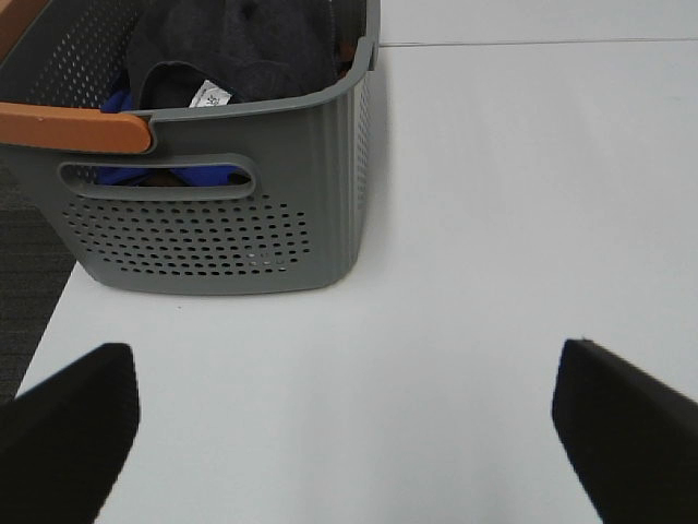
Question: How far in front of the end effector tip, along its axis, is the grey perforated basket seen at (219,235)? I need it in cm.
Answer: 25.3 cm

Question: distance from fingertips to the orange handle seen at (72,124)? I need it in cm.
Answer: 24.8 cm

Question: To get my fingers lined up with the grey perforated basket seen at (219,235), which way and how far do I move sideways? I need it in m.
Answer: 0.085 m left

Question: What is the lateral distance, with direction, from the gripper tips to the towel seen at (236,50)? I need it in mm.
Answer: 97 mm left

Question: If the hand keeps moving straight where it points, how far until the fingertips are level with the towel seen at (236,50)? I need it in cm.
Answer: 43.2 cm

